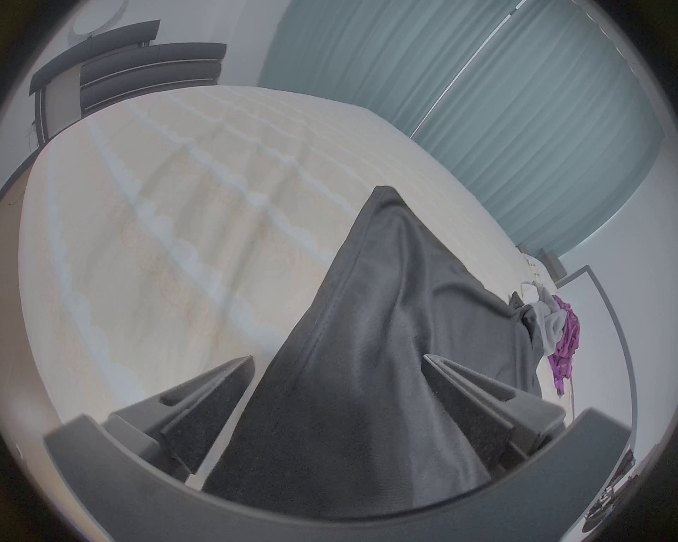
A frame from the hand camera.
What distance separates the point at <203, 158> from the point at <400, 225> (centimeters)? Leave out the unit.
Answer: 22.4
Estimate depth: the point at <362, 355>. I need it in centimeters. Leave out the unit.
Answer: 10.5
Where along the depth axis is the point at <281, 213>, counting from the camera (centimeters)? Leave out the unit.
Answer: 14.6
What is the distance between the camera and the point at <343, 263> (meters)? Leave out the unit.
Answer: 0.143
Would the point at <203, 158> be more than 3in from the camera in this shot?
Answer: yep
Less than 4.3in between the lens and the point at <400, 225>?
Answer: nope
